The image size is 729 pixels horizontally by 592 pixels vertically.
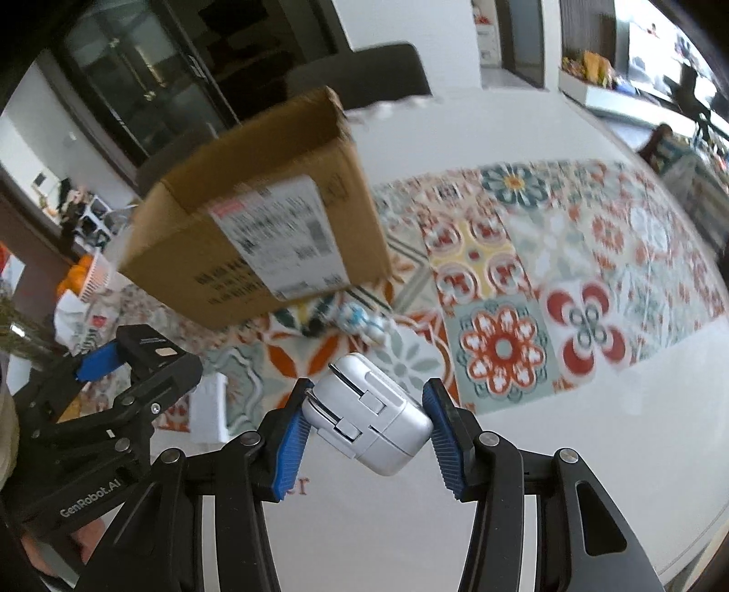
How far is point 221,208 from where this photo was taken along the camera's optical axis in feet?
0.52

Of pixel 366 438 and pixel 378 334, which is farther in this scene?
pixel 378 334

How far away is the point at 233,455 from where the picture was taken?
0.06m

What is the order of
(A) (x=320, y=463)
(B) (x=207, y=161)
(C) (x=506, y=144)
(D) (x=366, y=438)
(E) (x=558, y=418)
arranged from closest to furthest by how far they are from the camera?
(D) (x=366, y=438) < (E) (x=558, y=418) < (A) (x=320, y=463) < (B) (x=207, y=161) < (C) (x=506, y=144)

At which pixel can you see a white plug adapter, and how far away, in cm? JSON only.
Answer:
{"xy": [369, 426], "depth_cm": 8.9}

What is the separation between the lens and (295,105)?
0.720ft

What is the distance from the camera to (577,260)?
232 mm

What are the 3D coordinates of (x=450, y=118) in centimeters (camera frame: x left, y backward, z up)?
(-14.6, -39.6, 34.6)

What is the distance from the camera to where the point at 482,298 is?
245 millimetres

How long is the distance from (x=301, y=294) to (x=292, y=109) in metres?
0.20

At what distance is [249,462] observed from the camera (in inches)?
2.55

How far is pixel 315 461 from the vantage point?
21.9cm

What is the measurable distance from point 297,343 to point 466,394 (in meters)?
0.17

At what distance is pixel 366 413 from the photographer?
3.52 inches

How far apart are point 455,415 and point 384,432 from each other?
0.96 inches

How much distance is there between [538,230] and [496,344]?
14.5cm

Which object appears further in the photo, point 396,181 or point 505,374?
point 396,181

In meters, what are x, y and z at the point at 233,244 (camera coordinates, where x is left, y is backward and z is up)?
(0.102, -0.191, 0.052)

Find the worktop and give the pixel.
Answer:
(630,440)
